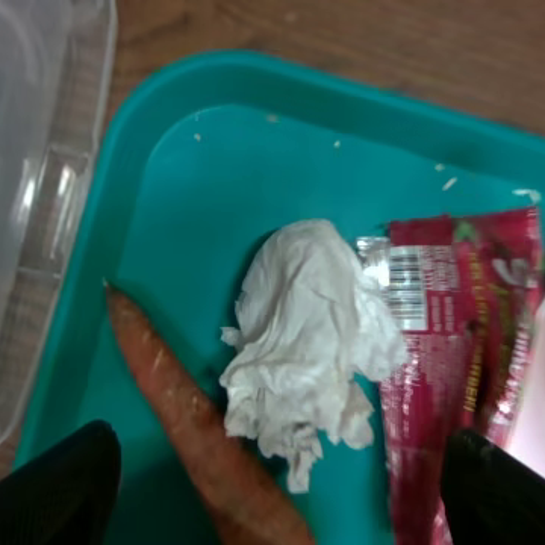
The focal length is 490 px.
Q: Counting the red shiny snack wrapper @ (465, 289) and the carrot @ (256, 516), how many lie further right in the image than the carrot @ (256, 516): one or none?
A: one
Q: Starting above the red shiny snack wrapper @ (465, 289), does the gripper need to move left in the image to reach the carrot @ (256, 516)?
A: yes
